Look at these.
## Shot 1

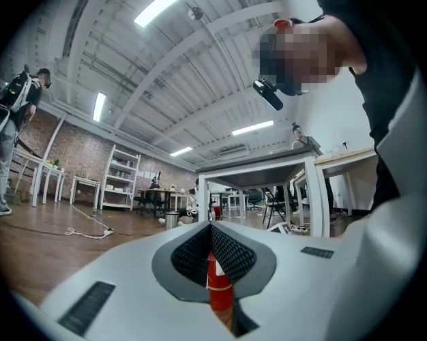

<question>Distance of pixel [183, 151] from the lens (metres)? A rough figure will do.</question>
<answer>3.8</answer>
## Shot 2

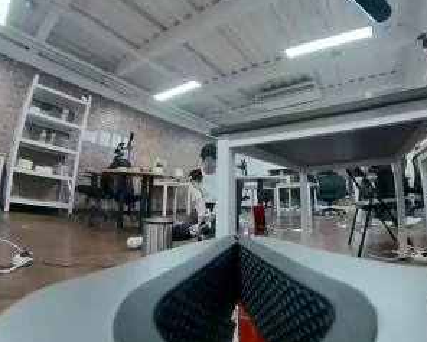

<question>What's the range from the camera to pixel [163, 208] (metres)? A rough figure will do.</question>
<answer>4.8</answer>
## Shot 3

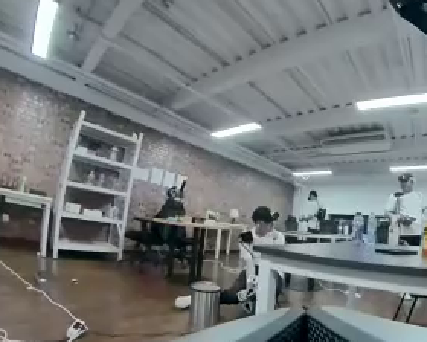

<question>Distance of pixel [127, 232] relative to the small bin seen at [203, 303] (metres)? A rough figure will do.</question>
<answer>2.0</answer>
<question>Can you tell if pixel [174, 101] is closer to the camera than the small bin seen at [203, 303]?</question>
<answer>no</answer>
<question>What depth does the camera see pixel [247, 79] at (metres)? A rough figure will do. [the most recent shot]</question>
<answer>2.9</answer>
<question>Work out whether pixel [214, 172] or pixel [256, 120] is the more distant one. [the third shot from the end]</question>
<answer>pixel [256, 120]</answer>
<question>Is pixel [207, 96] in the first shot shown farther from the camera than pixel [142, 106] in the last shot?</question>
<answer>no</answer>
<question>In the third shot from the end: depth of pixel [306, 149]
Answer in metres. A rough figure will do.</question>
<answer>0.4</answer>
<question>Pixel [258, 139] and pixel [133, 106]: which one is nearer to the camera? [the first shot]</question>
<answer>pixel [133, 106]</answer>
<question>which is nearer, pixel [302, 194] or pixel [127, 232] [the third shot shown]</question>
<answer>pixel [127, 232]</answer>
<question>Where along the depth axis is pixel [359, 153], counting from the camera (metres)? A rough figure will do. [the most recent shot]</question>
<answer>4.1</answer>
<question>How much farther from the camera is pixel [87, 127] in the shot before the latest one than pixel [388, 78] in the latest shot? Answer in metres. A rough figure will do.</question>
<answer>1.4</answer>
